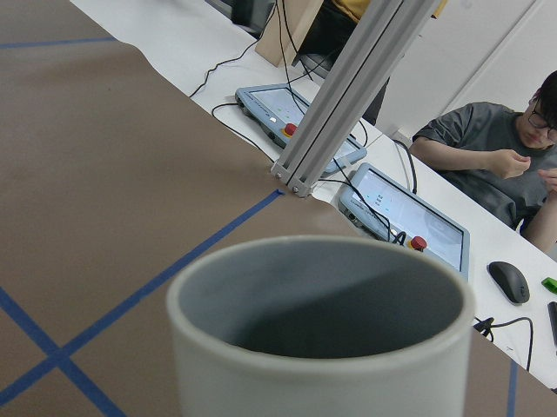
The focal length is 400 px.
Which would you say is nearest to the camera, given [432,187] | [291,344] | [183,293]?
[183,293]

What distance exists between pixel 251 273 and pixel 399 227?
72.1cm

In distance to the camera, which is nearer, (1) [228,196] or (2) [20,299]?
(2) [20,299]

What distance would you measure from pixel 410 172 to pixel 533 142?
508 mm

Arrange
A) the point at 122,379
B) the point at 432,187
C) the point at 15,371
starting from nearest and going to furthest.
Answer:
the point at 15,371
the point at 122,379
the point at 432,187

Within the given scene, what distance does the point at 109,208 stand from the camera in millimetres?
429

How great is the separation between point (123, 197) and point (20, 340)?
0.607 ft

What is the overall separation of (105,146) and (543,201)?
1.339 metres

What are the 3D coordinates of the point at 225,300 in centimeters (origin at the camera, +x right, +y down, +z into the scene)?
(-1.9, 3.3, 14.1)

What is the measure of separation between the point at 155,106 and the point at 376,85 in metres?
0.322

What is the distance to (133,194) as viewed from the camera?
460mm

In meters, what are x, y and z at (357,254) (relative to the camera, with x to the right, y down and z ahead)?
(0.028, 0.017, 0.146)

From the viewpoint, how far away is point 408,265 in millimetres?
137

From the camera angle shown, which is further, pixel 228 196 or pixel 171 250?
pixel 228 196

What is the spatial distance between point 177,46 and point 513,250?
1.014 metres

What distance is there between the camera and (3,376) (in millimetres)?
283

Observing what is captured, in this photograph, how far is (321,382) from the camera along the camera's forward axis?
86 mm

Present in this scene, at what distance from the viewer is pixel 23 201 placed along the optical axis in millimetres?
389

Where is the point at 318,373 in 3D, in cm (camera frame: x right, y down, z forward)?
(0.8, 3.5, 8.5)

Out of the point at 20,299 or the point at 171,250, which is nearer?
the point at 20,299

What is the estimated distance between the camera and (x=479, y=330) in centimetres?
62.0

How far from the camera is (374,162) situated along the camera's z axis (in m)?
1.056

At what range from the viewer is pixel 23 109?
1.556 feet
